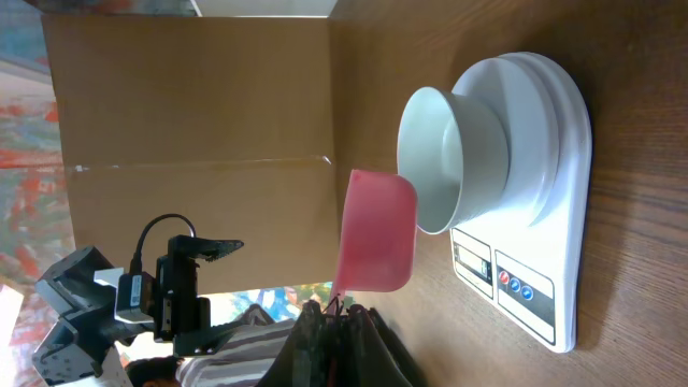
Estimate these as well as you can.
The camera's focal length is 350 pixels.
From this vantage point, how far off is point (25,126)?
A: 80 inches
B: 49 inches
C: 128 inches
D: 206 inches
Answer: A
Kindly provide the distance between point (52,46) and point (219,213).
A: 52 inches
B: 24 inches
Answer: B
In this picture, how far from the camera is point (446,67)?
A: 30 inches
B: 16 inches
Answer: B
Can you tell how far point (651,116) is from the camera?
A: 13 inches
B: 8 inches
Answer: B
What's the distance between point (446,67) and point (582,270)?
A: 17 inches
B: 4 inches
C: 10 inches
D: 6 inches
Answer: C
Give me the depth of point (52,46).
A: 36 inches
B: 9 inches
C: 18 inches
Answer: A
Estimate the distance from the camera to point (188,271).
A: 38 inches
B: 83 inches
C: 17 inches
Answer: C
Estimate the camera's range to point (582,270).
A: 18 inches
B: 10 inches
Answer: B
